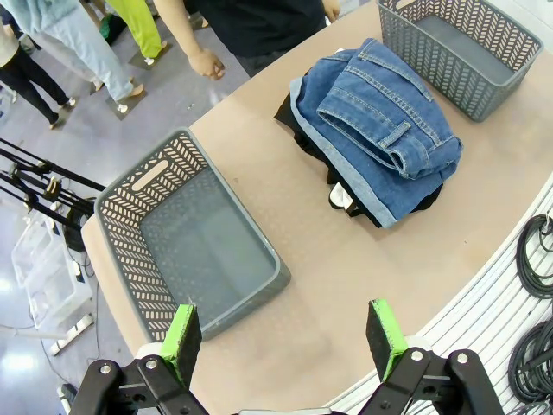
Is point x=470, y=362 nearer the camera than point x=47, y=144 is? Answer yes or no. yes
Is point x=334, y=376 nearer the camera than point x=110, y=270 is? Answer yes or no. yes
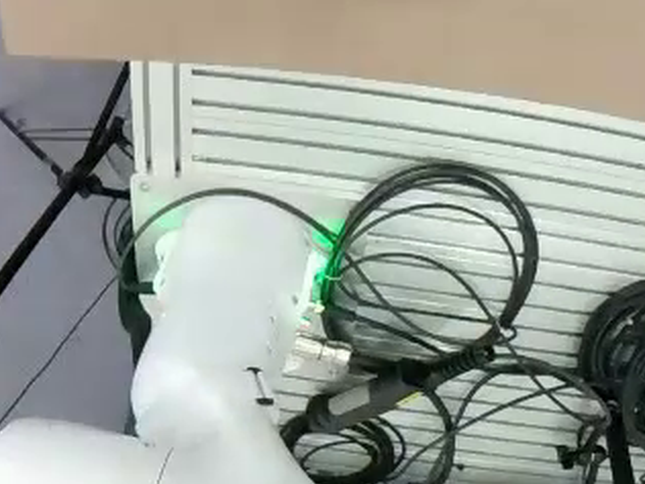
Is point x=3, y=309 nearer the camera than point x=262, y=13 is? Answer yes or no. no
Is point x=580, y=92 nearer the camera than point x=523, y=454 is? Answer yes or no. yes
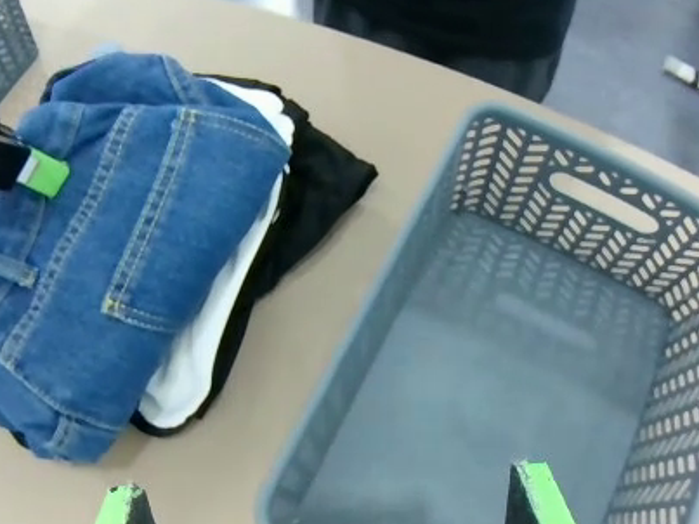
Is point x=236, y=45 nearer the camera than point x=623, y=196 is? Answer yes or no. no
